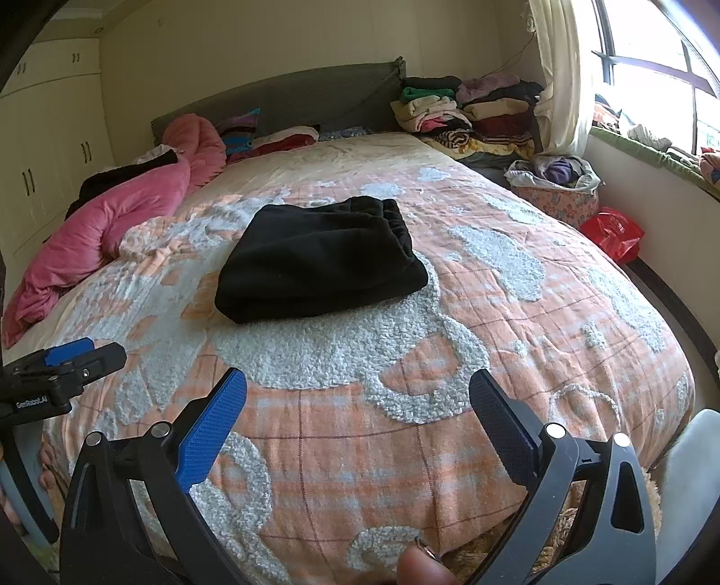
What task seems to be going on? Someone seems to be folding clothes using hand-held grippers.
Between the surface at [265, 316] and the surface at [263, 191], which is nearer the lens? the surface at [265, 316]
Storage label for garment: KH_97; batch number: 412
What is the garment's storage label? The garment's storage label is KH_97.
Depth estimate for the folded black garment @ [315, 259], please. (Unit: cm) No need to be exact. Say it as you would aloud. twenty-four centimetres
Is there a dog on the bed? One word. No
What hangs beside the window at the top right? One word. Curtain
